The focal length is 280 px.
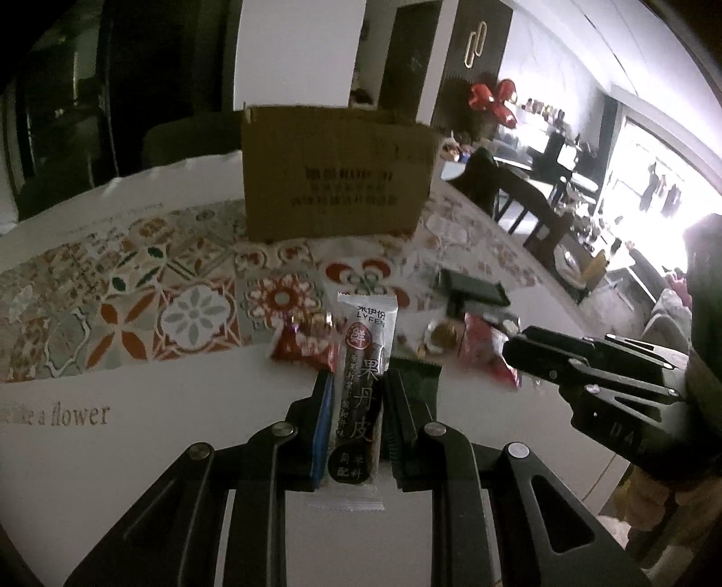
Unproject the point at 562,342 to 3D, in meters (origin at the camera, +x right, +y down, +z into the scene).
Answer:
(0.126, 0.022, 0.136)

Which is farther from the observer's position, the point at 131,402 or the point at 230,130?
the point at 230,130

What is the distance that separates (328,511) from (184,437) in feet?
0.375

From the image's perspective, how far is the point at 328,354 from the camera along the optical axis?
21.0 centimetres

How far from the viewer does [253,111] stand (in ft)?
0.971

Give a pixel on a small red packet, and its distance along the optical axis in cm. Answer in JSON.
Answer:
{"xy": [303, 348], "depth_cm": 20.9}

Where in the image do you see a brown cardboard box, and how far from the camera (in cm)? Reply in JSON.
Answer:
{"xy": [336, 174], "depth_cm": 28.0}

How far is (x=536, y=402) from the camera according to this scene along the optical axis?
8.65 inches

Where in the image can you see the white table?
(136, 452)

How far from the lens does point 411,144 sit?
0.894ft

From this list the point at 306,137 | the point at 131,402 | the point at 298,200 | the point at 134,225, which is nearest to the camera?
the point at 131,402

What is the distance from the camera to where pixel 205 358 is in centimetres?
20.6

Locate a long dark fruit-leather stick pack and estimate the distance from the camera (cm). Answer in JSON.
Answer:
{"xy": [361, 389], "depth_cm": 10.5}

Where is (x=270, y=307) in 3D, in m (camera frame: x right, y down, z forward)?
(-0.083, 0.001, 0.255)

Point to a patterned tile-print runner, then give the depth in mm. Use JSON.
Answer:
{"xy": [136, 307], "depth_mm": 225}

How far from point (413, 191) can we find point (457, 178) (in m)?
0.486

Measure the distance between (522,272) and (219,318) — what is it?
16.16 inches

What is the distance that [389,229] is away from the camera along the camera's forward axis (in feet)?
1.194

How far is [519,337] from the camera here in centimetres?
14.6

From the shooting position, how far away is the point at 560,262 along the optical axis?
1406mm

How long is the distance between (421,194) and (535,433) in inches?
12.00

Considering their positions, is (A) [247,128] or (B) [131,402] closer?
(B) [131,402]
